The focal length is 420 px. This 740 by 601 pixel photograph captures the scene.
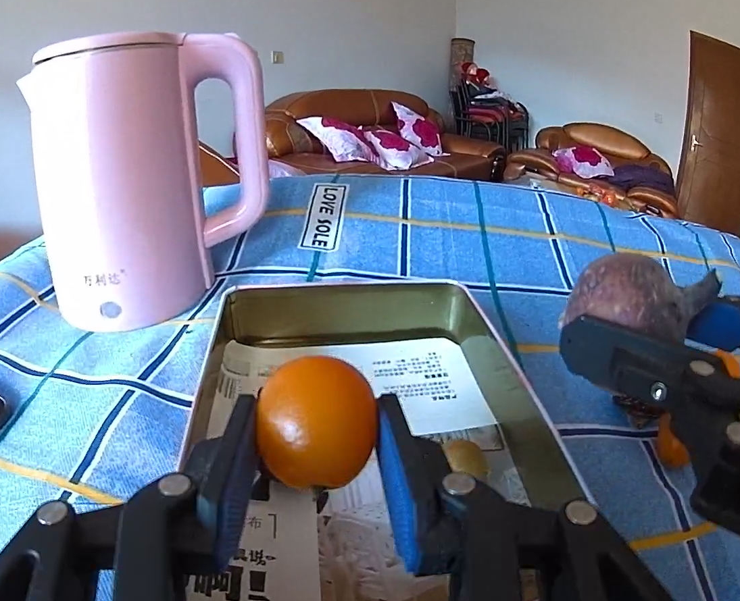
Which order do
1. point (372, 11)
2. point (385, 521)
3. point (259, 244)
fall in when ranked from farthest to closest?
point (372, 11), point (259, 244), point (385, 521)

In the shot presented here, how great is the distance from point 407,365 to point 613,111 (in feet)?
13.955

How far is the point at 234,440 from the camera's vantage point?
88 mm

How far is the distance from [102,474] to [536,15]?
4.707 meters

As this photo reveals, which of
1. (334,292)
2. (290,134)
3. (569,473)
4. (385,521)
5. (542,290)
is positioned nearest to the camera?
(569,473)

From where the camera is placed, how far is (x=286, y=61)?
241.6 cm

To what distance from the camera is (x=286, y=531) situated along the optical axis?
0.151 metres

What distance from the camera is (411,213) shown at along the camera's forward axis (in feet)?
1.318

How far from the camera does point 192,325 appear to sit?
27.9 cm

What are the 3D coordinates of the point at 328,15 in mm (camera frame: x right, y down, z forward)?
(-236, -2112, 2521)

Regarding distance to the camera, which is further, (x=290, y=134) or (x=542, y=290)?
(x=290, y=134)

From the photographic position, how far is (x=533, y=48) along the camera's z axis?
11.271 ft

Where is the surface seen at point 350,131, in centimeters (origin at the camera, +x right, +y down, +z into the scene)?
(-9.5, -97.6, 224.8)

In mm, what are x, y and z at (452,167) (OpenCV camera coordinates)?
(578, -899, 2689)

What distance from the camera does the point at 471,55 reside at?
12.589 feet

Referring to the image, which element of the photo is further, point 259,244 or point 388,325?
point 259,244

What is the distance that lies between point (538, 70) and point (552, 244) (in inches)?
164.24

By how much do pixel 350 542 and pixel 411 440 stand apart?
0.090 meters

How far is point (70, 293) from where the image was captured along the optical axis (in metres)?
0.248

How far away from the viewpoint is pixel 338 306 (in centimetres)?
25.9

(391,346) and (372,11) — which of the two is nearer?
(391,346)

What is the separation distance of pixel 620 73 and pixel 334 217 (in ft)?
13.815

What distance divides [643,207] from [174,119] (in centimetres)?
325.3
